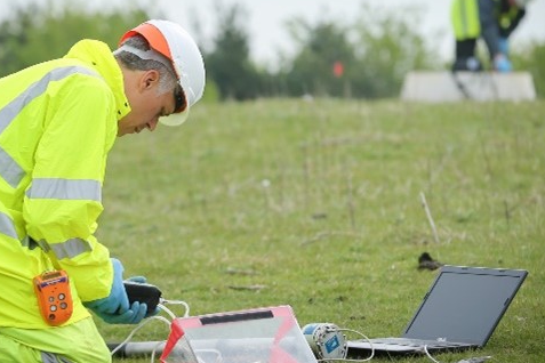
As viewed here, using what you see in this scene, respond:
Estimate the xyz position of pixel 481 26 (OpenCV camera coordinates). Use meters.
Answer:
(3.64, -2.70, 38.87)

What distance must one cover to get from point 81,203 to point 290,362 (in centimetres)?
127

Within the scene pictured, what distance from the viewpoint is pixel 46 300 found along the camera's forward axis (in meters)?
11.0

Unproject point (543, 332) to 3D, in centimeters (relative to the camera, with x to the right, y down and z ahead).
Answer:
(151, 85, 1249)

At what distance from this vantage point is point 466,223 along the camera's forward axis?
800 inches

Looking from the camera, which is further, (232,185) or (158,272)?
(232,185)

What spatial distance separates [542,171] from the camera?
24.2 m

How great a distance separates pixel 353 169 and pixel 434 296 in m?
13.3

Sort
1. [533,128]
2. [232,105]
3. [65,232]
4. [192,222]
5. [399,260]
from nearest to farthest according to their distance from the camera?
1. [65,232]
2. [399,260]
3. [192,222]
4. [533,128]
5. [232,105]

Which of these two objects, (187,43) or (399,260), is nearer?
(187,43)

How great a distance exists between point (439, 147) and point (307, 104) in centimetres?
870

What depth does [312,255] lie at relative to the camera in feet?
63.7

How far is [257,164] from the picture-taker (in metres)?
28.9

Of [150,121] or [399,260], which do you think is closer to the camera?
[150,121]

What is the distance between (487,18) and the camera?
38.7 metres

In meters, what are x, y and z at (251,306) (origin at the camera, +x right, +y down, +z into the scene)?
(-0.15, 0.88, 15.76)

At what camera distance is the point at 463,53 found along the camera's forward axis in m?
40.1

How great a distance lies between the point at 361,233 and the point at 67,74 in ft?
31.6

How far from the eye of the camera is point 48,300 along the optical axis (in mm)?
11050

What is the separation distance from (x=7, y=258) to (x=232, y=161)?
18745 millimetres

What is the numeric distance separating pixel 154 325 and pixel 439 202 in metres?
7.20

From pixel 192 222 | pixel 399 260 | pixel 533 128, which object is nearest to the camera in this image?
pixel 399 260

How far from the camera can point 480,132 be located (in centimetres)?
2878
